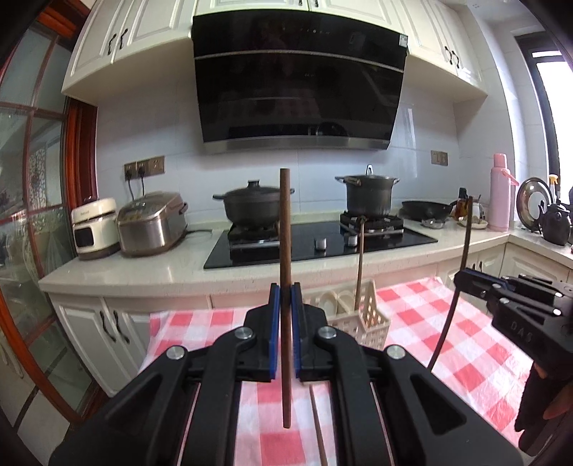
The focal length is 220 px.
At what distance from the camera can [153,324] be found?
0.494 meters

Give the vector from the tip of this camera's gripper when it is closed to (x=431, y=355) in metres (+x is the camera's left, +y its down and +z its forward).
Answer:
(-0.285, 0.199, 0.187)

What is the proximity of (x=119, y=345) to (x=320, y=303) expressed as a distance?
737 mm

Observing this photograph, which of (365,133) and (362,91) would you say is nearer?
(362,91)

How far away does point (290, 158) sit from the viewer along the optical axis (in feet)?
3.460

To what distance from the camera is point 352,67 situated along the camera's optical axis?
703mm

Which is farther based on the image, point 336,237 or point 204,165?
point 204,165

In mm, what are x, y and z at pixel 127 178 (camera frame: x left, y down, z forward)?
(849, -309, 939)

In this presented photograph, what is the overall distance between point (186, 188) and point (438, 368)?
1.178 metres

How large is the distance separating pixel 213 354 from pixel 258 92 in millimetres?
930

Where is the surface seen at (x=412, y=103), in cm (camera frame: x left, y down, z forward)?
(-80.5, -84.1, 104.5)

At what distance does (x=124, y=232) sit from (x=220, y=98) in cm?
63.9

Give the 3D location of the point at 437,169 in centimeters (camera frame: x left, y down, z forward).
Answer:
(-101.2, -44.1, 117.7)

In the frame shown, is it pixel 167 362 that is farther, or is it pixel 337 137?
pixel 337 137

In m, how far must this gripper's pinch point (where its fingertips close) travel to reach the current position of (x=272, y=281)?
0.413

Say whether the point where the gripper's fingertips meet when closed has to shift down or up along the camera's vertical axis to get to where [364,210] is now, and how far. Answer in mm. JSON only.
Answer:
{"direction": "up", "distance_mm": 130}

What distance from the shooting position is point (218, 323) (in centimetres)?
49.3

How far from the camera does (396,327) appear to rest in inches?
16.81

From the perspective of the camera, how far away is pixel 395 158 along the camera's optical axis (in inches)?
44.31

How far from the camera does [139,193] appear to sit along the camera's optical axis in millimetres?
973

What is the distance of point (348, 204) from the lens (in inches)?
34.05

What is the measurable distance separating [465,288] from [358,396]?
0.171m

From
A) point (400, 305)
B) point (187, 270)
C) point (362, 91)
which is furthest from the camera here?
point (362, 91)

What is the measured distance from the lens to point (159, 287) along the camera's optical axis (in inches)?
19.74

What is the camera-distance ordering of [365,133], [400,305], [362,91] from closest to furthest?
1. [400,305]
2. [362,91]
3. [365,133]

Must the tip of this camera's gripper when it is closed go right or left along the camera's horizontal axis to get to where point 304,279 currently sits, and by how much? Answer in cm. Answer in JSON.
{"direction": "right", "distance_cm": 4.8}

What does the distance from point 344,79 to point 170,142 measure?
879 millimetres
